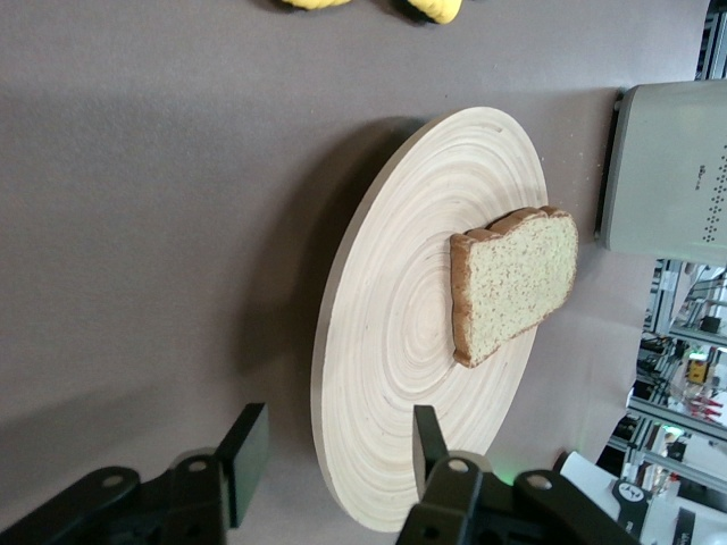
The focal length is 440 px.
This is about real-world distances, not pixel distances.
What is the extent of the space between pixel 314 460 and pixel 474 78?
0.30m

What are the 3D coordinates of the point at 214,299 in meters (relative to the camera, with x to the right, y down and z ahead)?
(-0.073, 0.010, 0.209)

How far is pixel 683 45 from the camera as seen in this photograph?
0.92 metres

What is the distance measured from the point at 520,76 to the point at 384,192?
0.854 feet

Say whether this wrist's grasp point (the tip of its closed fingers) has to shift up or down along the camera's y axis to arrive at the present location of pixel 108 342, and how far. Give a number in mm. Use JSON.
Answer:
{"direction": "up", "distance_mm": 36}

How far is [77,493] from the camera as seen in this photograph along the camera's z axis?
4.08 inches

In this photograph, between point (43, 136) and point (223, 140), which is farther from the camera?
point (223, 140)

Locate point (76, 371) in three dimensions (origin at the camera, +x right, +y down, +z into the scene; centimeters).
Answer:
(-11.3, 3.7, 17.0)

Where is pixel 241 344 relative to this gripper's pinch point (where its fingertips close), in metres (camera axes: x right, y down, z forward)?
(-0.054, -0.028, 0.062)

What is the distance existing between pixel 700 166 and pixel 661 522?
1.890 feet

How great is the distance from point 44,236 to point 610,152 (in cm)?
73.6

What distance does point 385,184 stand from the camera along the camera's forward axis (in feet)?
0.72

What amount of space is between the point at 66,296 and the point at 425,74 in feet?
0.81

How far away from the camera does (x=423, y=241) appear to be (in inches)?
12.15

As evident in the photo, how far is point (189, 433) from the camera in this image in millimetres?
213

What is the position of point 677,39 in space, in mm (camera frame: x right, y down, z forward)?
(613, -471, 864)

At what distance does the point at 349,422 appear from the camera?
25.9 cm

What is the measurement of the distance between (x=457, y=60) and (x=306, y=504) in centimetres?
32.8

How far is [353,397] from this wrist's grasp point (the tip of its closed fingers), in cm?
10.1

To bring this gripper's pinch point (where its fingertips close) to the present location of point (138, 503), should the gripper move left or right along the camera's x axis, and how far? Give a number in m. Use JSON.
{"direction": "left", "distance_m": 0.046}

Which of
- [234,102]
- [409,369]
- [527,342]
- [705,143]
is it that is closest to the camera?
[234,102]

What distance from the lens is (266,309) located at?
23.4 centimetres

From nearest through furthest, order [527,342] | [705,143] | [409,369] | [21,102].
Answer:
[21,102] → [409,369] → [527,342] → [705,143]

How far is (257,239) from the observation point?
220mm

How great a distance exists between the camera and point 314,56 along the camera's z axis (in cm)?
22.4

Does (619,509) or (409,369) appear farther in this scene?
(619,509)

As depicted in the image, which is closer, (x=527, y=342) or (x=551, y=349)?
(x=527, y=342)
